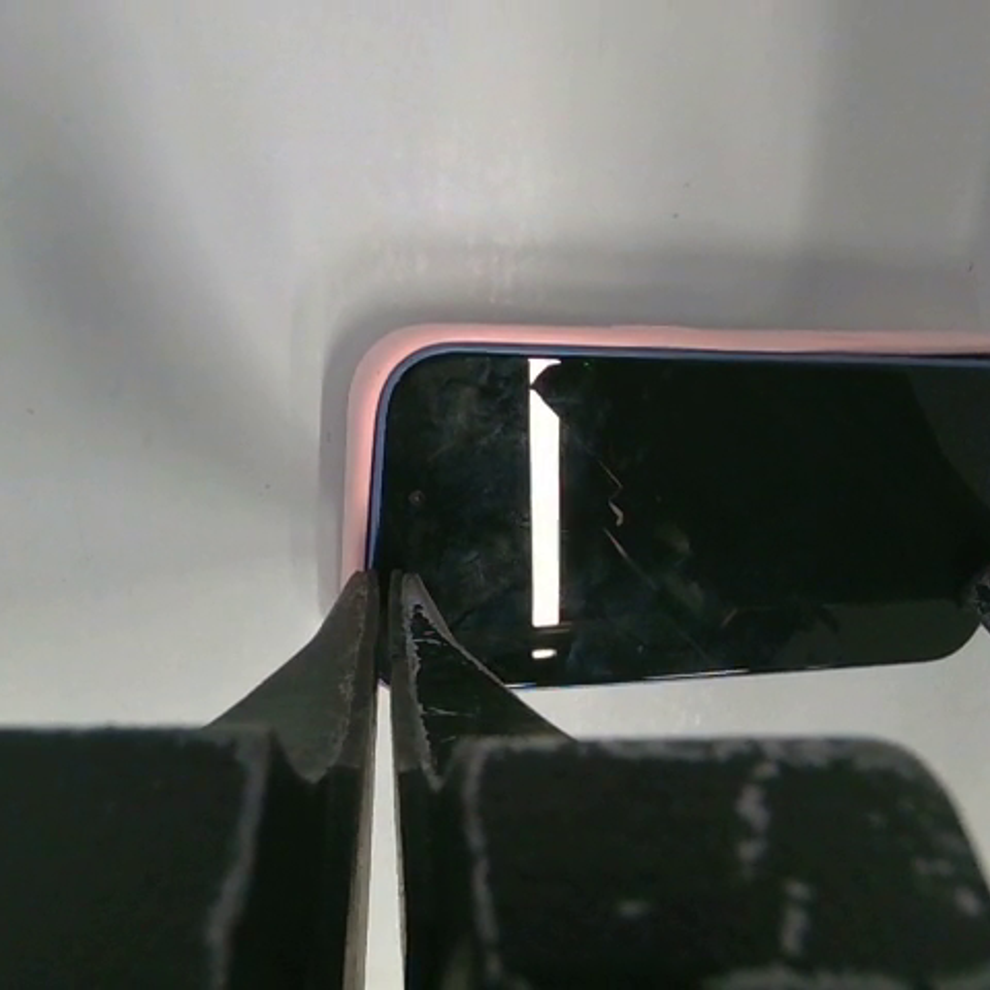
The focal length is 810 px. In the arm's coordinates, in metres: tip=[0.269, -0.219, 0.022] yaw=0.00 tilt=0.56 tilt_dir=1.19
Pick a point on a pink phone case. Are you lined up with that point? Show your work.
Pink phone case: pixel (409, 341)
Where the gripper would land: (362, 558)
Offset right in the picture ≈ 0.007 m
Offset up in the picture ≈ 0.046 m
Picture right, in the arm's axes = (cos(yaw), sin(yaw)) = (cos(0.00), sin(0.00)) = (1.000, 0.000)
Picture up, in the arm's axes = (-sin(yaw), cos(yaw)) = (0.000, 1.000)
Move = offset right × picture right + offset up × picture up = 0.007 × (1.000, 0.000) + 0.046 × (0.000, 1.000) = (0.007, 0.046) m
Goal = tip + move = (0.269, -0.219) + (0.007, 0.046) = (0.276, -0.173) m
Length of the move = √(0.007² + 0.046²) = 0.047 m
Lined up (within 0.02 m)? 0.047 ≥ 0.02, so no
